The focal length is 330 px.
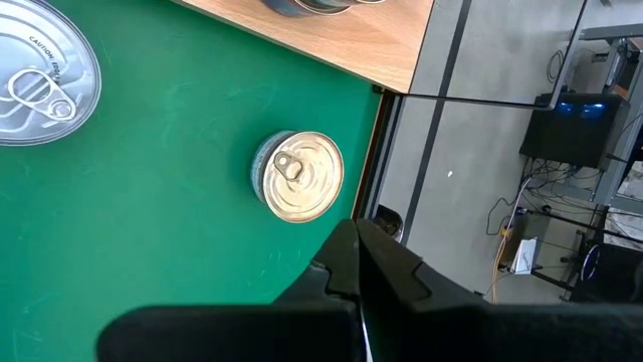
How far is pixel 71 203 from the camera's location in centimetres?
24.0

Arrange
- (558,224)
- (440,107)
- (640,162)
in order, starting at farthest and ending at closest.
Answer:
1. (558,224)
2. (640,162)
3. (440,107)

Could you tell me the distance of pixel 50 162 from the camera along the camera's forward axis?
0.227 metres

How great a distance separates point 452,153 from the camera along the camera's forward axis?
198.9cm

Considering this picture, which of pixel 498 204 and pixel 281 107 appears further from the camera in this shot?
pixel 498 204

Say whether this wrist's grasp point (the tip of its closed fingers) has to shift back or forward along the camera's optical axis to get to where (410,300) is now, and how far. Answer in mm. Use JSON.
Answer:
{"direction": "back", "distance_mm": 50}

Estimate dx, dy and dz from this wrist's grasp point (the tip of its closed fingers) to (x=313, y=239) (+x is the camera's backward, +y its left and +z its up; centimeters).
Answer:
(-27.4, 1.8, -5.1)

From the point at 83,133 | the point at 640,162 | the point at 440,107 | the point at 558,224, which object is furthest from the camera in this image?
the point at 558,224

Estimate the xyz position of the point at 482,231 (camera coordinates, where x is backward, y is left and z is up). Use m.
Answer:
(-2.454, -1.229, -0.389)

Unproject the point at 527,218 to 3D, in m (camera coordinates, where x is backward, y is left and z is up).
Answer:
(-2.631, -1.689, -0.312)

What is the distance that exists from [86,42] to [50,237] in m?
0.143

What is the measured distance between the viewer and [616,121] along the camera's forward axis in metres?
2.057

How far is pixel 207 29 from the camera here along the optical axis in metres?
0.263

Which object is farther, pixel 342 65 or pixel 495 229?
pixel 495 229

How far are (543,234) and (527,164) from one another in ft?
2.308

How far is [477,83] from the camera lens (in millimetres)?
1954

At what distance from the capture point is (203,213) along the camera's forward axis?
0.300m

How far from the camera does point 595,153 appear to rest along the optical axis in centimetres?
212.5

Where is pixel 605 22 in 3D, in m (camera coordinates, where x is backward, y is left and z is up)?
(-2.537, -2.235, 1.234)

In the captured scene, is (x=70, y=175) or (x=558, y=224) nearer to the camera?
(x=70, y=175)

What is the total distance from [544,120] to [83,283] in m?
2.860

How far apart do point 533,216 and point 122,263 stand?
3051mm

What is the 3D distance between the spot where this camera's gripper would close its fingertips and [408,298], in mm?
50

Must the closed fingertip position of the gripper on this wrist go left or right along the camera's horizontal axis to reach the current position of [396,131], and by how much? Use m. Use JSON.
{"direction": "right", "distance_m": 0.080}

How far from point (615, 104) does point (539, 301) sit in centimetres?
220.8

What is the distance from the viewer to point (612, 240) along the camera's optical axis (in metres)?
2.731

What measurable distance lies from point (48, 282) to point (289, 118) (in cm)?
23.7
